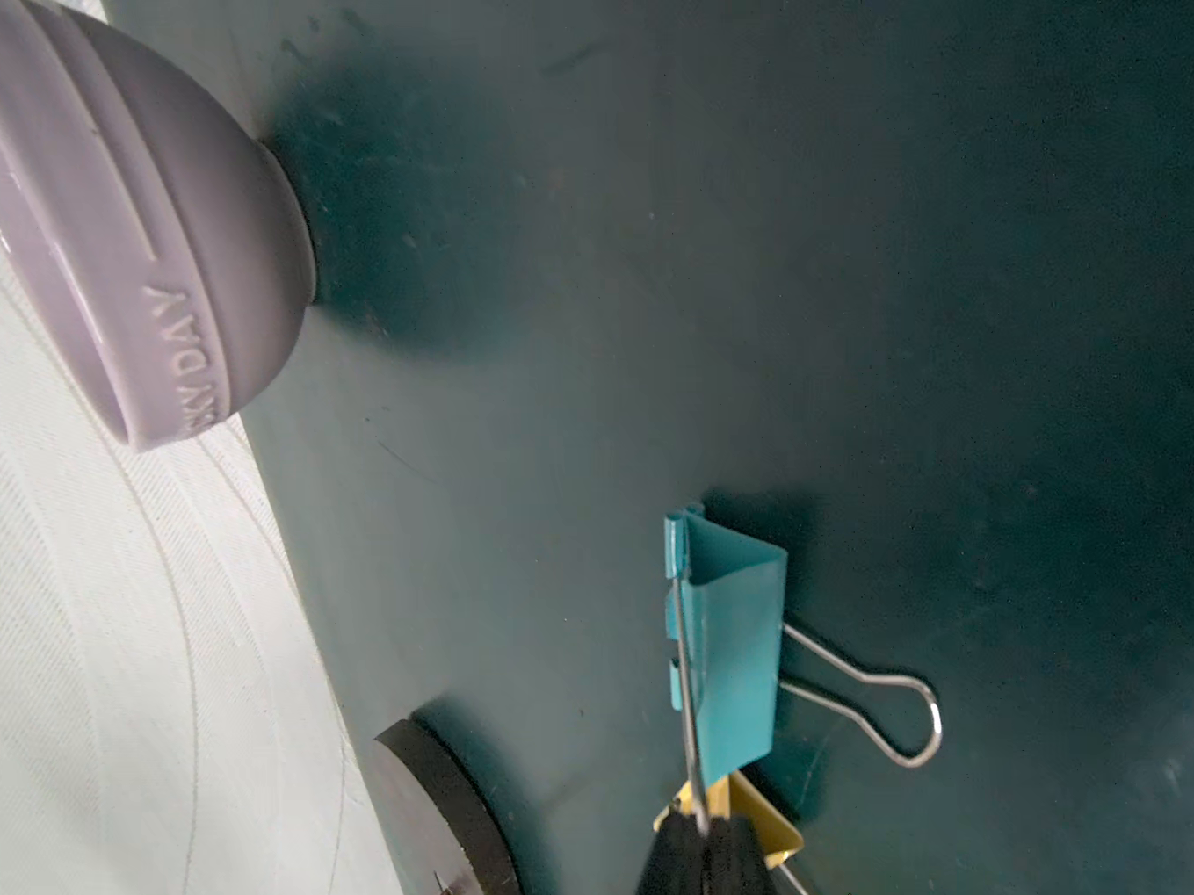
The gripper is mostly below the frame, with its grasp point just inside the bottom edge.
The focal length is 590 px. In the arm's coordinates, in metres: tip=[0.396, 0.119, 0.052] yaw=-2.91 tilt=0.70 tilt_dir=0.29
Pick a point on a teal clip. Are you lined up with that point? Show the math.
Teal clip: pixel (732, 655)
Where the gripper would land if it went straight down: (820, 701)
Offset right in the picture ≈ -0.012 m
Offset up in the picture ≈ 0.013 m
Picture right, in the arm's axes = (cos(yaw), sin(yaw)) = (cos(-2.91), sin(-2.91)) = (-0.973, -0.230)
Picture up, in the arm's axes = (-sin(yaw), cos(yaw)) = (0.230, -0.973)
Move = offset right × picture right + offset up × picture up = -0.012 × (-0.973, -0.230) + 0.013 × (0.230, -0.973) = (0.015, -0.010) m
Target = tip + move = (0.396, 0.119) + (0.015, -0.010) = (0.411, 0.109) m
Distance to move = √(0.015² + (-0.010)²) = 0.018 m
Lined up (within 0.02 m)? 0.018 < 0.02, so yes
